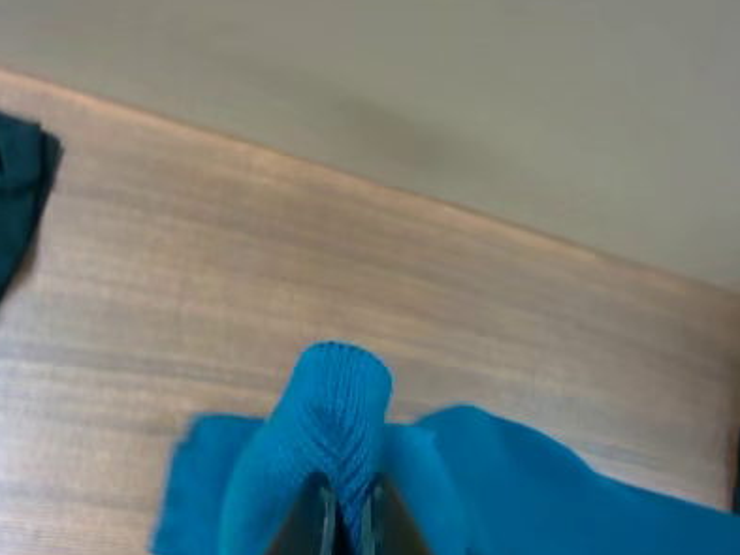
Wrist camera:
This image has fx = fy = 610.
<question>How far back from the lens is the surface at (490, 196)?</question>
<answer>About 24.5 in</answer>
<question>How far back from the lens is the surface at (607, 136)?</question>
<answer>About 20.7 in</answer>
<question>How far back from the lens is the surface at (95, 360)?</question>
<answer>About 17.4 in</answer>
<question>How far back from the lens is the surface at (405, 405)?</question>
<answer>About 20.6 in</answer>
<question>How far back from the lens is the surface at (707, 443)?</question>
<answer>About 25.3 in</answer>
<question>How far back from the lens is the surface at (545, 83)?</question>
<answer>About 18.8 in</answer>
